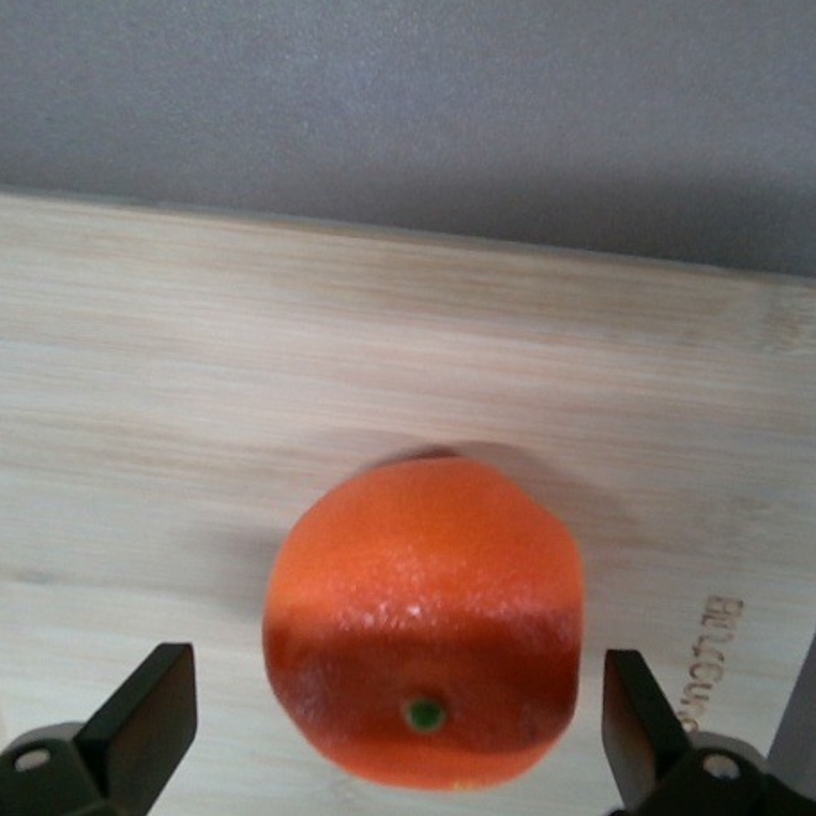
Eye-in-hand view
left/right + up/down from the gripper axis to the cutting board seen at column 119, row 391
Left: 2.8 inches, up: 2.7 inches

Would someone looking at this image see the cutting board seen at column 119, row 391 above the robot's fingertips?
Yes

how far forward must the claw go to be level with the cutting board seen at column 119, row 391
Roughly 0.7 inches

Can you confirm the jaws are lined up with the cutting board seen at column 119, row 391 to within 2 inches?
No

